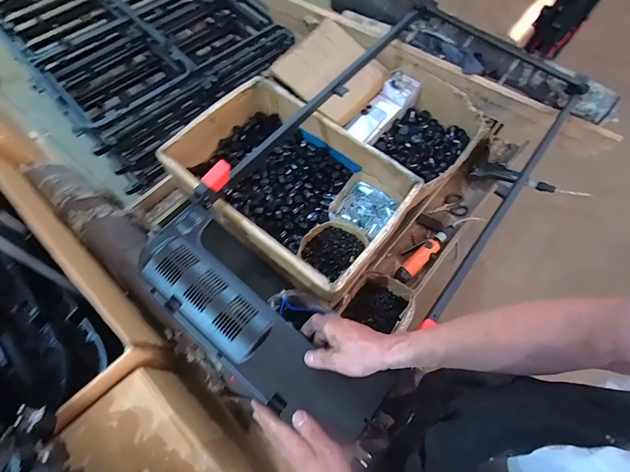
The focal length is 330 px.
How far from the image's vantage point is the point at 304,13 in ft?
3.37

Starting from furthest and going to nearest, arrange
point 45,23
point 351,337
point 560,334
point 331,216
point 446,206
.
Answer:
point 45,23 > point 446,206 > point 331,216 > point 351,337 > point 560,334

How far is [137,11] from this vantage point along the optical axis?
1519 millimetres

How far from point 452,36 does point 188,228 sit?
0.91 m

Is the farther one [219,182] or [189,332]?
[219,182]

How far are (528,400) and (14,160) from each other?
98.1 cm

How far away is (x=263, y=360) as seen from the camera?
52.3 cm

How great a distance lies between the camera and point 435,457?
396 mm

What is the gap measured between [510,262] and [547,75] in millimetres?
1047

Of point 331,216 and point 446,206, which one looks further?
point 446,206

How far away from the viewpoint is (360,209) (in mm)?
859

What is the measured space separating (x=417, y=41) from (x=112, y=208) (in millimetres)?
967

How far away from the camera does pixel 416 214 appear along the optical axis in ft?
2.98

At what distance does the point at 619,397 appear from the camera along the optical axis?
0.26 m

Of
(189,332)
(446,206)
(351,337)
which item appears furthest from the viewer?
(446,206)

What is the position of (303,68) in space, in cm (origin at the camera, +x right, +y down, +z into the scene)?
(-3.4, -48.4, 94.6)

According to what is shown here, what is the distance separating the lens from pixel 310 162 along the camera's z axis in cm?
88.2

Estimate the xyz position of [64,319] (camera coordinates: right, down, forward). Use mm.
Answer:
(-421, 140, 552)

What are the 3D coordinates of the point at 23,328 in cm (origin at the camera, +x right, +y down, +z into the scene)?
(-46.6, 14.8, 52.4)

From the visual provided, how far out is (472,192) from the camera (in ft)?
3.16

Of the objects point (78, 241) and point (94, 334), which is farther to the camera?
point (78, 241)

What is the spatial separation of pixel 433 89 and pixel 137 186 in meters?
1.30

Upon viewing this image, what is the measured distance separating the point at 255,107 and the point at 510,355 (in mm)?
854
